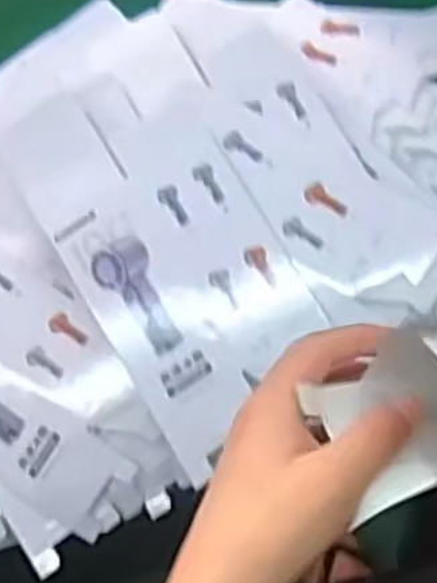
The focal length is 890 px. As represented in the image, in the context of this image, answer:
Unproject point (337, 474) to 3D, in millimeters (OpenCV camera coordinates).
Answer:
(54, 81, 400)

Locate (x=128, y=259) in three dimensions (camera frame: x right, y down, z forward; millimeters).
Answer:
(-63, -23, 639)

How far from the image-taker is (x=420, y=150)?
66.0 cm

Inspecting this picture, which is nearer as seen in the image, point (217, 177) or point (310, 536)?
point (310, 536)

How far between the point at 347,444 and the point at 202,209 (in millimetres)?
269

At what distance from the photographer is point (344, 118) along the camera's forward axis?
2.139 ft

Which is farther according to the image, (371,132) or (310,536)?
(371,132)

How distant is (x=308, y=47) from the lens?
2.241ft

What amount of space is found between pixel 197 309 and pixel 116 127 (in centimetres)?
14.4

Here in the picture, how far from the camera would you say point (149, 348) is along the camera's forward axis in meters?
0.635

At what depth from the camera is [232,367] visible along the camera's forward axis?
0.625 m

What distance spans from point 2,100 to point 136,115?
0.122 meters

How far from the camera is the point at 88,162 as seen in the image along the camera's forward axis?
0.645 metres

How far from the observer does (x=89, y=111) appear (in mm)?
647

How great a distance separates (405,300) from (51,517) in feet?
0.996

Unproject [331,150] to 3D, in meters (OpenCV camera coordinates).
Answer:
(0.082, -0.103, 0.641)

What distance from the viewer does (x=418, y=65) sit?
0.679m

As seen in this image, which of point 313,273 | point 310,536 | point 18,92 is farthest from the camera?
point 18,92

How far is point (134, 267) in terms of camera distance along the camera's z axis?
639mm

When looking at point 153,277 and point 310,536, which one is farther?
point 153,277

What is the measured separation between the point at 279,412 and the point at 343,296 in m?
0.213

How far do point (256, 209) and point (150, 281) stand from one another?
91 mm

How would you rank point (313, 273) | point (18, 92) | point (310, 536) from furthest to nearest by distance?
point (18, 92), point (313, 273), point (310, 536)
